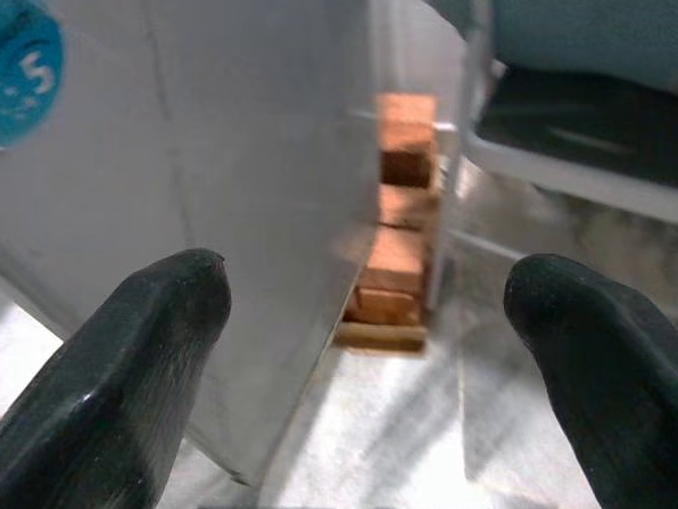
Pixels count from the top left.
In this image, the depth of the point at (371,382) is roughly 80.8 cm.
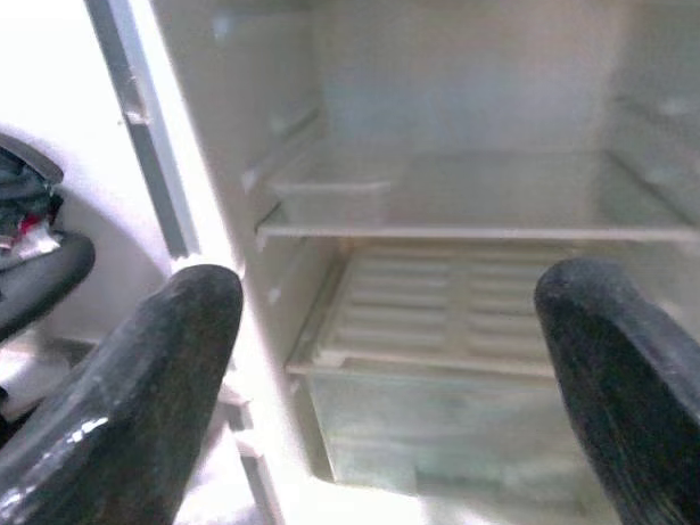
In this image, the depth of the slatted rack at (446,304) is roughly 54.6 cm.
